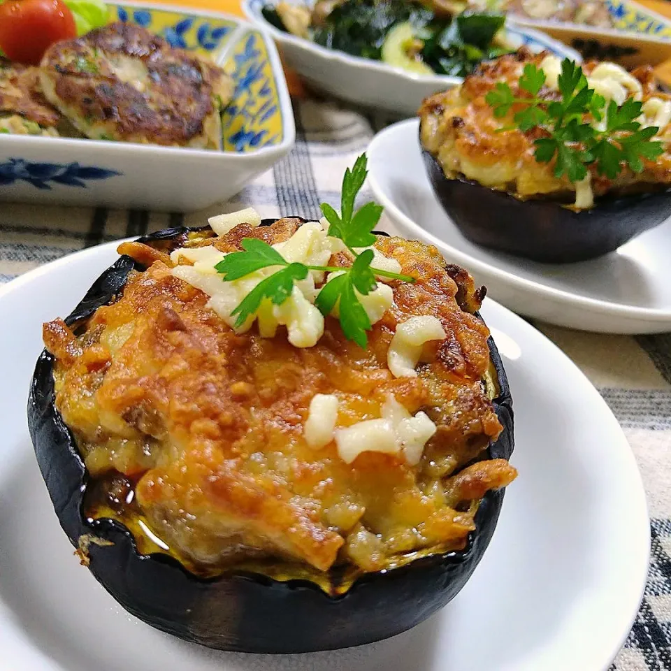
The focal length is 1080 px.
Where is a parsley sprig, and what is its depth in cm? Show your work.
Location: (298, 271)
Edge pixels: (231, 313), (375, 237)
Size in pixels = √((375 − 231)² + (313 − 237)²) = 163 px
Physical size ≈ 3.3 cm
Distance = focal length × physical size ÷ size in pixels = 1080 × 3.3 ÷ 163 = 21.9 cm
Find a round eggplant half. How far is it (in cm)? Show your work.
Location: (237, 590)
Edge pixels: (38, 461), (433, 611)
Size in pixels = √((433 − 38)² + (611 − 461)²) = 423 px
Physical size ≈ 8.2 cm
Distance = focal length × physical size ÷ size in pixels = 1080 × 8.2 ÷ 423 = 20.9 cm
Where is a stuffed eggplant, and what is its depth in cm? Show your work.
Location: (276, 437)
Edge pixels: (31, 405), (514, 472)
Size in pixels = √((514 − 31)² + (472 − 405)²) = 488 px
Physical size ≈ 9.6 cm
Distance = focal length × physical size ÷ size in pixels = 1080 × 9.6 ÷ 488 = 21.2 cm
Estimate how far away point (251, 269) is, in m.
0.22
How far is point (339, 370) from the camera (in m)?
0.22
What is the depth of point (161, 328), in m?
0.22
